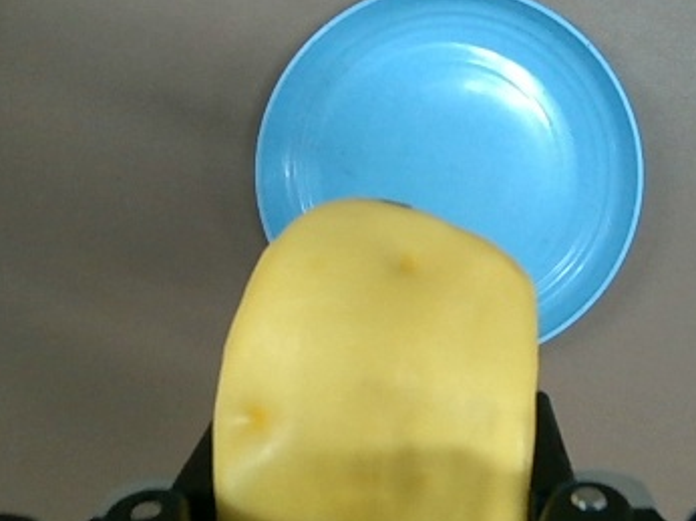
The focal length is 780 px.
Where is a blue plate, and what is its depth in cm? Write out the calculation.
Pixel: (453, 99)
Edges: (283, 74), (639, 209)
Apparent size = sqrt((639 - 283)^2 + (209 - 74)^2) = 381 px
Physical size: about 18.5 cm
Depth = focal length * physical size / apparent size = 780 * 18.5 / 381 = 37.9 cm
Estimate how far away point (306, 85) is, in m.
0.387
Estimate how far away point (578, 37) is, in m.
0.362
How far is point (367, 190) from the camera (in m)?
0.396
